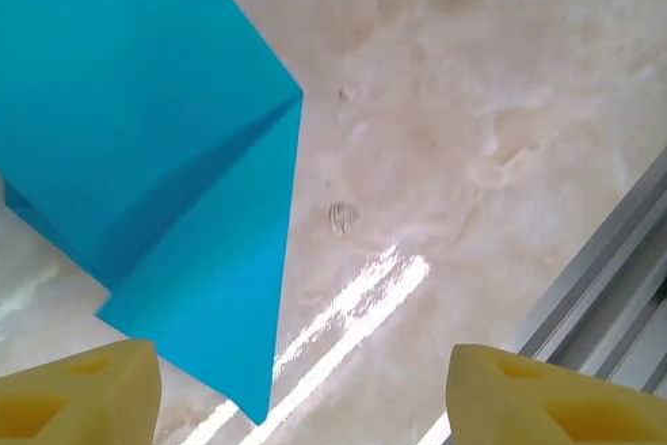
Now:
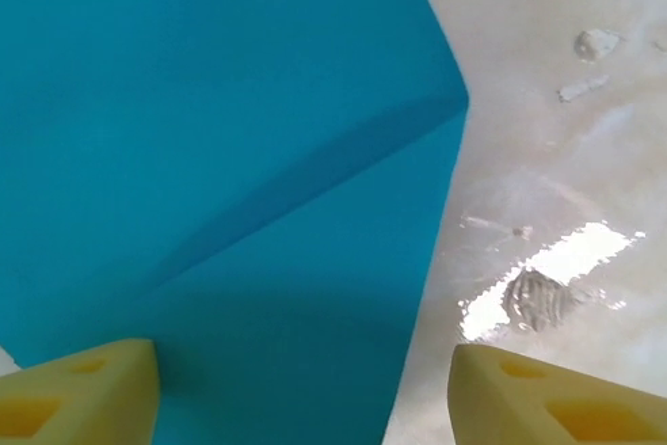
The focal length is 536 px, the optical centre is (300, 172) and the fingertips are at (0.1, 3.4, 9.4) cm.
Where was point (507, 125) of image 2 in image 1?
[315, 132]
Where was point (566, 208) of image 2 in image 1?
[347, 171]
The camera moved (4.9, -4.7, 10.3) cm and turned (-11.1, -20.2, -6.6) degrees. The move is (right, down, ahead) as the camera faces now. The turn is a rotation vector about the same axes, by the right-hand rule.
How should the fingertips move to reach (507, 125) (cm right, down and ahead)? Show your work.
In image 1: (315, 132)
Lens distortion: small
With the camera's turn undone = (315, 132) rotated by (11.1, 20.2, 6.6) degrees = (531, 30)
Parallax in y = 30 − 125 = -95 px
Pixels from centre = 30 − 172 = -142 px
Depth = (focal length × move down − pixels from centre × move ahead) ÷ parallax = (536 × (-4.7) − (-142) × 10.3) ÷ (-95) = (-2519.2 − (-1462.6)) ÷ (-95) = -1056.6 ÷ (-95) = 11.1 cm
Right of the camera = (x − centre x) × depth ÷ focal length = (507 − 300) × 11.1 ÷ 536 = 4.3 cm
Down from the camera = (y − centre y) × depth ÷ focal length = (125 − 172) × 11.1 ÷ 536 = -1.0 cm
From the fingertips = (right, down, depth) − fingertips = (4.3, -1.0, 11.1) − (0.1, 3.4, 9.4) = (4.2, -4.4, 1.7) cm
Would the fingertips close on that exact spot? no
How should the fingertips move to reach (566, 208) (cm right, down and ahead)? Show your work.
In image 1: (347, 171)
Lens distortion: small
With the camera's turn undone = (347, 171) rotated by (11.1, 20.2, 6.6) degrees = (562, 77)
Parallax in y = 77 − 208 = -131 px
Pixels from centre = 77 − 172 = -95 px
Depth = (focal length × move down − pixels from centre × move ahead) ÷ parallax = (536 × (-4.7) − (-95) × 10.3) ÷ (-131) = (-2519.2 − (-978.5)) ÷ (-131) = -1540.7 ÷ (-131) = 11.8 cm
Right of the camera = (x − centre x) × depth ÷ focal length = (566 − 300) × 11.8 ÷ 536 = 5.9 cm
Down from the camera = (y − centre y) × depth ÷ focal length = (208 − 172) × 11.8 ÷ 536 = 0.8 cm
From the fingertips = (right, down, depth) − fingertips = (5.9, 0.8, 11.8) − (0.1, 3.4, 9.4) = (5.8, -2.6, 2.4) cm
Would the fingertips close on that exact spot? no
